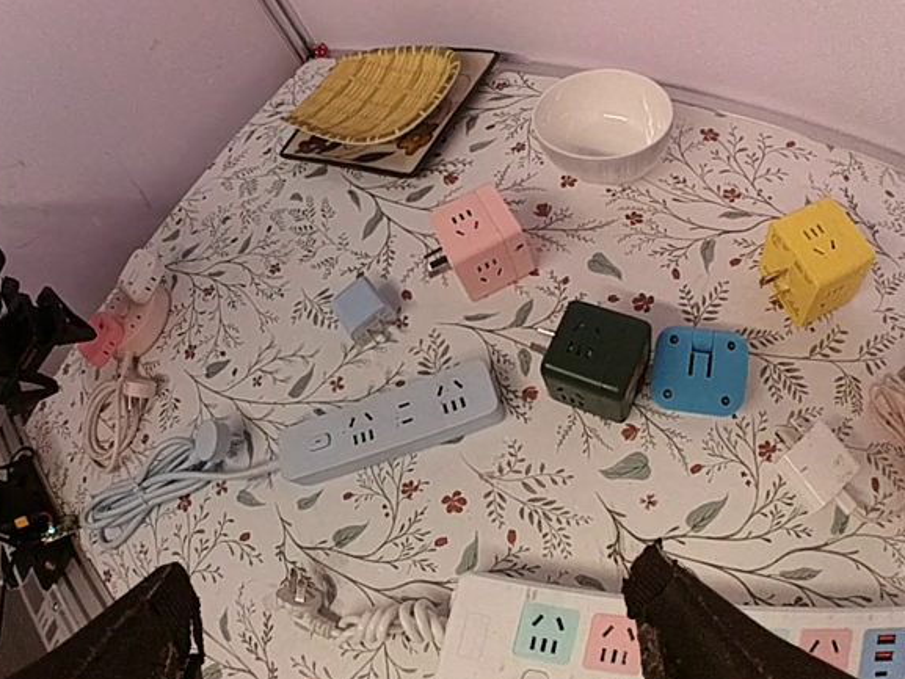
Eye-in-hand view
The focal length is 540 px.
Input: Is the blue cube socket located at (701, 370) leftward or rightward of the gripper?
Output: right
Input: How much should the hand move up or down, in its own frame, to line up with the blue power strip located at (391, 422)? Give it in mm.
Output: down 137
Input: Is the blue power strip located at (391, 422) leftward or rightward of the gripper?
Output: left
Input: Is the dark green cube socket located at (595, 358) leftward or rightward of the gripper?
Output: right
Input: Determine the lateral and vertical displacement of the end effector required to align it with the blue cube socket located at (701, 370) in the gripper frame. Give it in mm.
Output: right 191, then down 73
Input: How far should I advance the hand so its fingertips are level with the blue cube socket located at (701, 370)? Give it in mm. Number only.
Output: 204
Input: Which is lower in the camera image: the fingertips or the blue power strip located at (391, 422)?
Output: the fingertips
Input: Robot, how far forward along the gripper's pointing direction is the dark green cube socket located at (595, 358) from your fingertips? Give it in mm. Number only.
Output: 208
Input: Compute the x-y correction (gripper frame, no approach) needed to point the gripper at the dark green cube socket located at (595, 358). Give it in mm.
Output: right 114, then down 64
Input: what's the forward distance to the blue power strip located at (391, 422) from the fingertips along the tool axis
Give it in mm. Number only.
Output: 248
